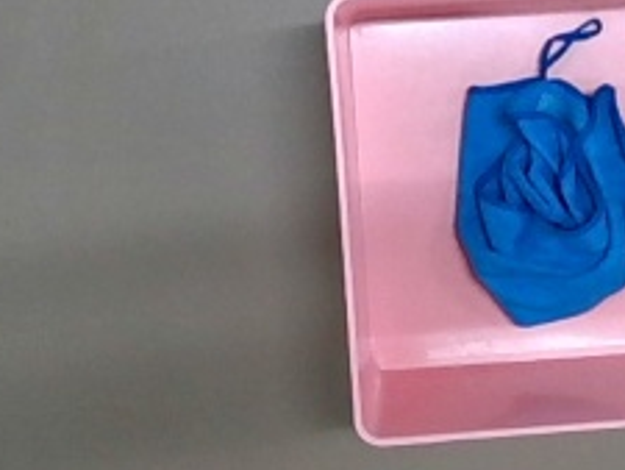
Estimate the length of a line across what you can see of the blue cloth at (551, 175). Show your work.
True span ~ 13.8 cm
Edge pixels: (505, 84), (611, 292)
Span in pixels = sqrt((611 - 505)**2 + (292 - 84)**2) = 233 px
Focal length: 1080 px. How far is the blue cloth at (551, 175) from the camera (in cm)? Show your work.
Depth = focal length * true span / span in pixels = 1080 * 13.8 / 233 = 64.0 cm
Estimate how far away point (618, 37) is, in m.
0.653
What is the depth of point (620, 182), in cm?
63.5
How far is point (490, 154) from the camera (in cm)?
64.3
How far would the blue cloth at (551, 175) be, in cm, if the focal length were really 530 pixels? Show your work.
Depth = focal length * true span / span in pixels = 530 * 13.8 / 233 = 31.4 cm
